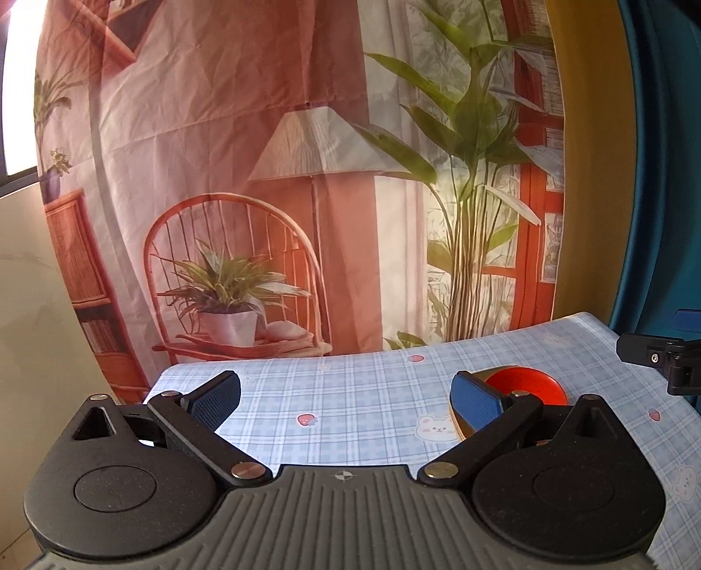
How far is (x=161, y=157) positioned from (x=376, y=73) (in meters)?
0.441

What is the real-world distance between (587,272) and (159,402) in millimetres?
854

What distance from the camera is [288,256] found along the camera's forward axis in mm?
627

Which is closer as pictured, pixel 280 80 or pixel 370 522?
pixel 370 522

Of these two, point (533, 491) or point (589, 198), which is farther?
point (589, 198)

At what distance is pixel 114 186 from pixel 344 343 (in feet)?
2.084

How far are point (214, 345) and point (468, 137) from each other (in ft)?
2.284

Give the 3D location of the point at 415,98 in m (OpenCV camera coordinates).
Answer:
(0.126, -0.345, 0.489)

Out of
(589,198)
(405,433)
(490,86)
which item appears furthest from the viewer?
(589,198)

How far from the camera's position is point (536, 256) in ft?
1.955

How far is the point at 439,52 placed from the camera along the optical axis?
447 mm

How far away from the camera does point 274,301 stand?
670 mm

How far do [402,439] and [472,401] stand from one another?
0.335 meters

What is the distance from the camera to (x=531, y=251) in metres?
0.593

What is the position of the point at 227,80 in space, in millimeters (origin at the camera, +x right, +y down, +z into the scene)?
(-213, -395, 478)

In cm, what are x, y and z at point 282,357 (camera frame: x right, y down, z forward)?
(-14.0, 13.8, 72.6)

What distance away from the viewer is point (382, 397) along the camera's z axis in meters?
0.494

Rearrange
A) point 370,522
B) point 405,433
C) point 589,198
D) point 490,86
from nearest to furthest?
point 370,522
point 405,433
point 490,86
point 589,198

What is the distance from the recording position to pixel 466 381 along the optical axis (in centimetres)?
12.5

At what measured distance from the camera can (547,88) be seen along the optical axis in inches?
17.62

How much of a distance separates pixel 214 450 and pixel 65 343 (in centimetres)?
112.4

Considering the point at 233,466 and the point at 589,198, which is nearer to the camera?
the point at 233,466

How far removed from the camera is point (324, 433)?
1.431 ft
